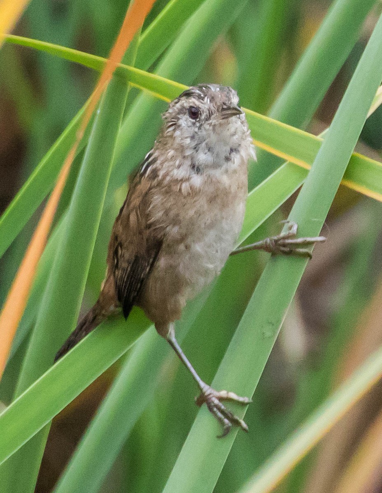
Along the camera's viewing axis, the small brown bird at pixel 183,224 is 24.4 centimetres out.
